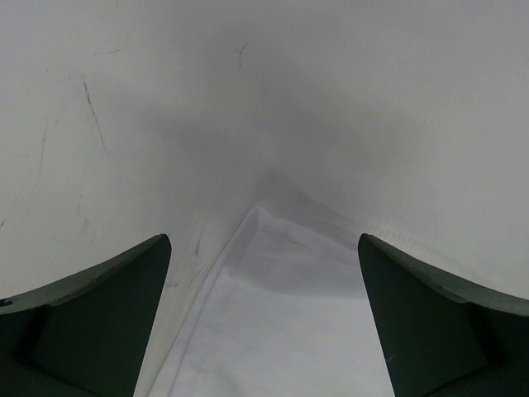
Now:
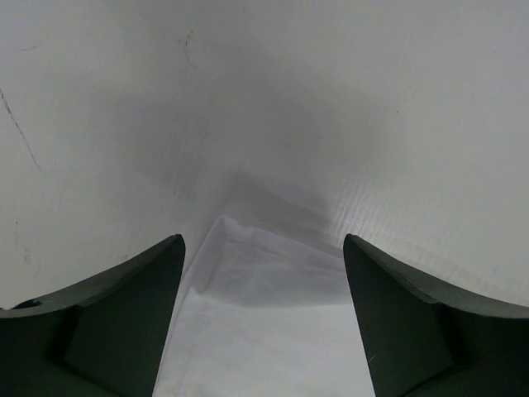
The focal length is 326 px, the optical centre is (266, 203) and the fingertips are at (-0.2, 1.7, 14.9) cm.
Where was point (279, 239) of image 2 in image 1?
[306, 232]
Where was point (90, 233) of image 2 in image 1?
[139, 211]
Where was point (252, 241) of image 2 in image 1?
[281, 231]
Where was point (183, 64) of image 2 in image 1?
[236, 71]
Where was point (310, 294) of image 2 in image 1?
[332, 287]
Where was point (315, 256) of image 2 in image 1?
[338, 251]
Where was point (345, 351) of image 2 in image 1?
[364, 347]
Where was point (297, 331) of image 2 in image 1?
[317, 321]
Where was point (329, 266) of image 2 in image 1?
[350, 261]
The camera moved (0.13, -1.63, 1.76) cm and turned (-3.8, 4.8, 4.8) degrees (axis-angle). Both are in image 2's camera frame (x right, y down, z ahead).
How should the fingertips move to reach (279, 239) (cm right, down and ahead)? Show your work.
Same point in image 1: (306, 232)
Lens distortion: small
With the camera's turn undone = (306, 232) rotated by (3.8, -4.8, -4.8) degrees = (280, 208)
Disparity in y = 208 - 239 = -31 px
Pixels from centre = 208 - 203 = 5 px
Depth = (focal length * move down - pixels from centre * move ahead) / disparity = (326 * (-1.63) - 5 * 1.76) / (-31) = (-531.38 - 8.8) / (-31) = -540.18 / (-31) = 17.4 cm
Right of the camera = (x - centre x) * depth / focal length = (279 - 266) * 17.4 / 326 = 0.7 cm
Down from the camera = (y - centre y) * depth / focal length = (239 - 203) * 17.4 / 326 = 1.9 cm
From the fingertips = (right, down, depth) - fingertips = (0.7, 1.9, 17.4) - (-0.2, 1.7, 14.9) = (0.9, 0.2, 2.5) cm
Between the fingers? no
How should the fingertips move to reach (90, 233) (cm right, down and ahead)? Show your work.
Same point in image 1: (139, 211)
Lens distortion: small
With the camera's turn undone = (139, 211) rotated by (3.8, -4.8, -4.8) degrees = (107, 201)
Disparity in y = 201 - 233 = -32 px
Pixels from centre = 201 - 203 = -2 px
Depth = (focal length * move down - pixels from centre * move ahead) / disparity = (326 * (-1.63) - (-2) * 1.76) / (-32) = (-531.38 - (-3.52)) / (-32) = -527.86 / (-32) = 16.5 cm
Right of the camera = (x - centre x) * depth / focal length = (90 - 266) * 16.5 / 326 = -8.9 cm
Down from the camera = (y - centre y) * depth / focal length = (233 - 203) * 16.5 / 326 = 1.5 cm
From the fingertips = (right, down, depth) - fingertips = (-8.9, 1.5, 16.5) - (-0.2, 1.7, 14.9) = (-8.7, -0.2, 1.6) cm
Between the fingers? no
